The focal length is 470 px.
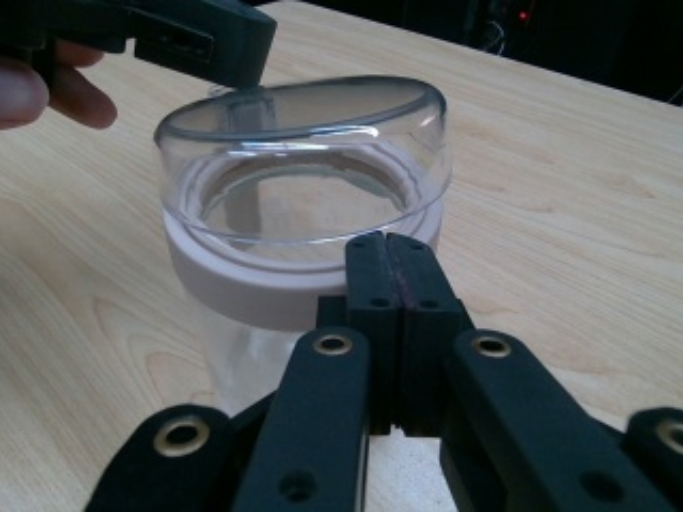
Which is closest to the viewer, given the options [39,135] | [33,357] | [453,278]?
[33,357]

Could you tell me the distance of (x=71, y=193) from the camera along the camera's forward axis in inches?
11.16

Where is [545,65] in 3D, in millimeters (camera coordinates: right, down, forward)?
(676, -634, 1525)

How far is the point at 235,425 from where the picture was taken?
0.06m

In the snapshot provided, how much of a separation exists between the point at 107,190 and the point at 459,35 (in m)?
1.54

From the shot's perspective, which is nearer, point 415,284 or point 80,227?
point 415,284

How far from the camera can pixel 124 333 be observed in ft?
0.68

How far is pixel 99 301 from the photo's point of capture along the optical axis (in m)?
0.22

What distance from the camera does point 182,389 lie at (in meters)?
0.19

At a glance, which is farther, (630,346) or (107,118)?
(630,346)

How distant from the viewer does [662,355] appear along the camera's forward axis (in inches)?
8.15

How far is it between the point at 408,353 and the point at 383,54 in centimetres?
46.3

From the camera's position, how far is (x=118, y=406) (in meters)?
0.18

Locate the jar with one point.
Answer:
(306, 203)

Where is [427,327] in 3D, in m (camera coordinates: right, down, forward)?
(0.014, 0.012, 0.076)

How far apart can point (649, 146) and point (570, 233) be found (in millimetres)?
149

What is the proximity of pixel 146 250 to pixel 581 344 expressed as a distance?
221mm

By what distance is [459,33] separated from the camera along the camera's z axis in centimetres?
153.7
